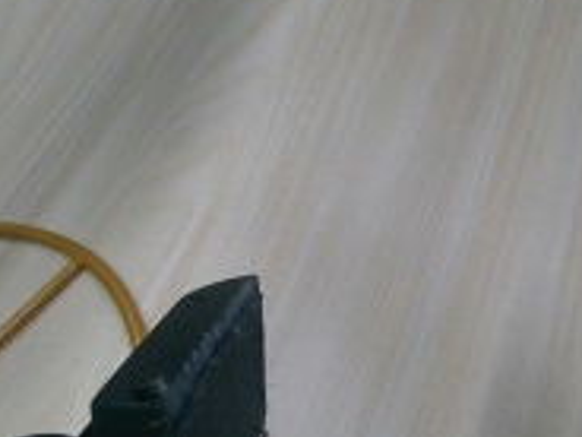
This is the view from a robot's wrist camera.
Q: If I'm looking through this camera, how far away is the spot at pixel 387,258? In inches, please. Format: JSON
A: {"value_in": 8.4}
Q: Farther one, the spot at pixel 20,384 or the spot at pixel 257,33? Format: JSON
A: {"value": "spot at pixel 257,33"}
Q: How far off is the spot at pixel 216,334 from whoever took this picture? In inches, please. Format: JSON
A: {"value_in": 3.4}
Q: Distance of the spot at pixel 80,365 from the lens? In inches, please. Format: JSON
A: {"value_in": 8.6}
Q: does the camera sit more than 5 inches from the spot at pixel 324,403
Format: JSON
A: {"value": true}
